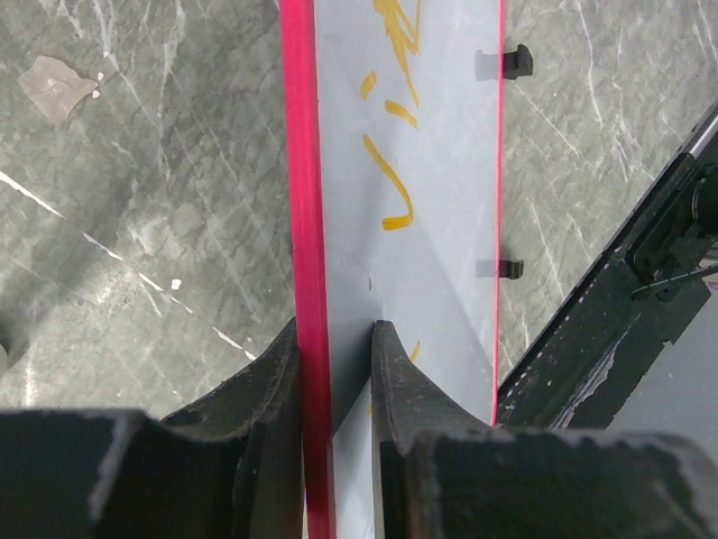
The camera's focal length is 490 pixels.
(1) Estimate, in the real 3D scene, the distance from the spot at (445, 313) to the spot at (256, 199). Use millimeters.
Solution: 160 mm
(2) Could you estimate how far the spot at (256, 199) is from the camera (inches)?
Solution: 12.6 in
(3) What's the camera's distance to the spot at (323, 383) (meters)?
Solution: 0.115 m
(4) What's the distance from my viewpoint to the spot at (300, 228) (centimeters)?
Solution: 11.0 cm
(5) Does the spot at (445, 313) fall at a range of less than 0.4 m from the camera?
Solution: Yes
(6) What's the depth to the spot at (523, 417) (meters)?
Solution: 0.417 m
